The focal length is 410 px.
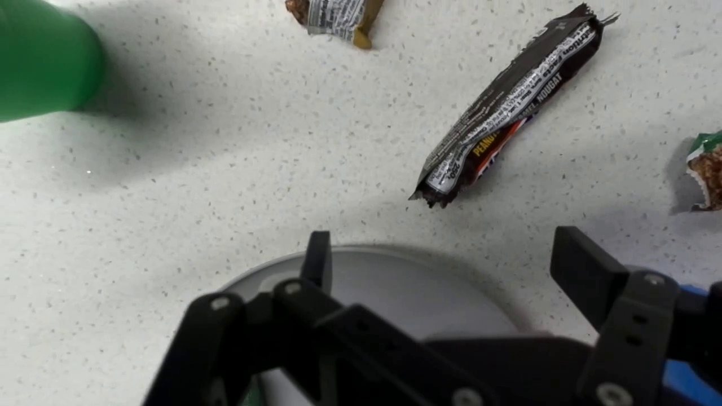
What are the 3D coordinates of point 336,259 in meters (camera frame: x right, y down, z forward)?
(-0.018, 0.036, 0.264)

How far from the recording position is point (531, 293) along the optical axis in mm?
271

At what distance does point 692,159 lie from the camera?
0.770ft

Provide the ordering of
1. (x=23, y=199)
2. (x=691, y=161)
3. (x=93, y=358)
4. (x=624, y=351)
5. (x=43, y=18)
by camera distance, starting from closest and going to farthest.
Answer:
(x=624, y=351)
(x=43, y=18)
(x=691, y=161)
(x=23, y=199)
(x=93, y=358)

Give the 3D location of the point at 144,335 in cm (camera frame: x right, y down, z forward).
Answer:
(-15.1, 9.1, 28.3)

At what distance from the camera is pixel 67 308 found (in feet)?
0.92

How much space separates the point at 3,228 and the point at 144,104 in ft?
0.42

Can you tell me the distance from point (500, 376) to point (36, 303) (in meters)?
0.32

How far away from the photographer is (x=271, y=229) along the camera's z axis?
0.866 ft

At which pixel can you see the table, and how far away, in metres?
(168, 214), 0.263 metres

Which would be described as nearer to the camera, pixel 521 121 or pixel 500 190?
pixel 521 121

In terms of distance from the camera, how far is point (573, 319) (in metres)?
0.28

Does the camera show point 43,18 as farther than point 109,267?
No

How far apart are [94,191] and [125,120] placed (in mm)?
51

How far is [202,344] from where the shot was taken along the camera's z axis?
0.09 meters

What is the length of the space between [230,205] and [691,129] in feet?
0.92

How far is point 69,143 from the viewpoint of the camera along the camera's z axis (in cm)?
25.3

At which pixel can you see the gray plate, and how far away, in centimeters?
(395, 294), 26.6 centimeters

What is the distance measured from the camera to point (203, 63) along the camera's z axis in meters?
0.24
